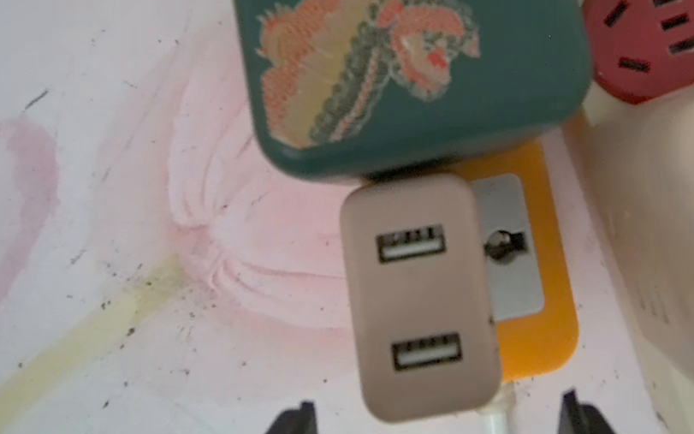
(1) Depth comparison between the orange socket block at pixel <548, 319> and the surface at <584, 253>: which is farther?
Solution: the surface at <584, 253>
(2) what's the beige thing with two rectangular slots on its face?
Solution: It's a block with two USB ports, probably a charger or adapter.
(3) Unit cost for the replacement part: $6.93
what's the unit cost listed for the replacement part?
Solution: The replacement part is listed at $6.93.
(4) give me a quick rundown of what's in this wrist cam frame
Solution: A beige block with two USB ports sits in front of an orange block with a grey panel, and a dark green box with a colorful embossed design is above them. A red object with dark slots and a pale rounded object are on the right. The surface underneath is white with a pink floral print and dark specks, and dark gripper tips show at the bottom edge.
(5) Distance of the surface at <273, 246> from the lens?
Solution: 7.4 in
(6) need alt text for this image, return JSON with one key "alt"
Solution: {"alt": "Close-up of a beige USB block, an orange block and a dark green decorated box on a pink floral surface"}
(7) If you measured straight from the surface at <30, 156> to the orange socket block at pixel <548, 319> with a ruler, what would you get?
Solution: 6.5 in
